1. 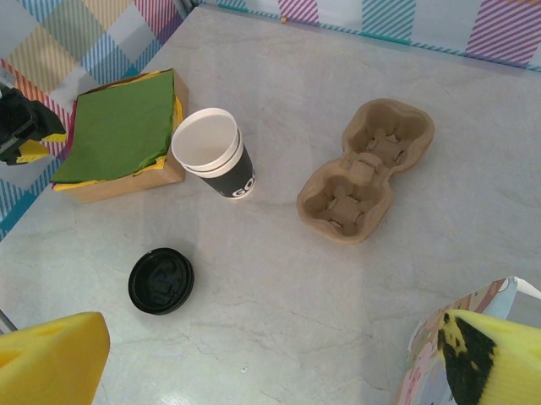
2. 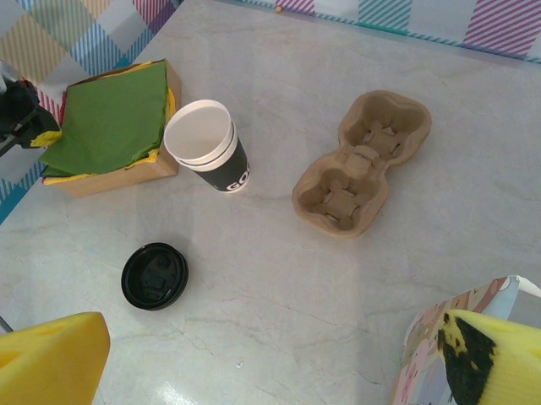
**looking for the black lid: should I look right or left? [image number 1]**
left

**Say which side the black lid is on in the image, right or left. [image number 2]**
left

